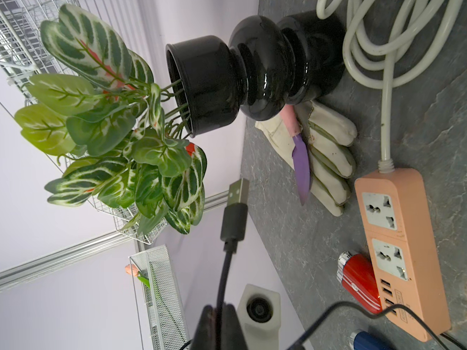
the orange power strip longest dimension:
13.3 centimeters
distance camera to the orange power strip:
22.0 centimeters
